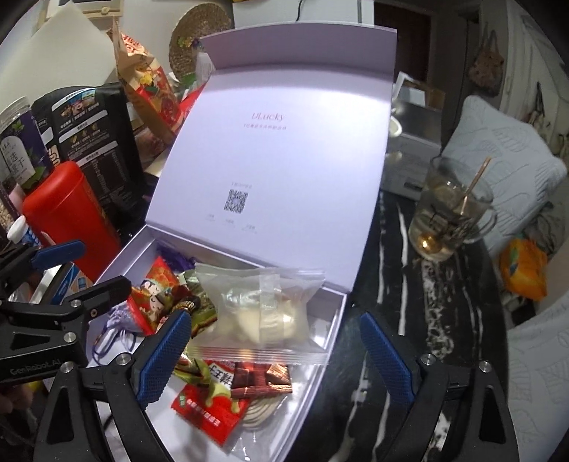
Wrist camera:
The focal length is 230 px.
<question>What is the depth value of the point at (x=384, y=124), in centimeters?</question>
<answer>16.7 cm</answer>
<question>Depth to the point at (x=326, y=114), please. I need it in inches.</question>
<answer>7.2 in</answer>
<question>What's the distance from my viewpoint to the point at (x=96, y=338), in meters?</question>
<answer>0.161 m</answer>
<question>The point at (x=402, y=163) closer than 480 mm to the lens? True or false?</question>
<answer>true</answer>
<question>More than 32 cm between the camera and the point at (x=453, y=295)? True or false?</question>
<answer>false</answer>
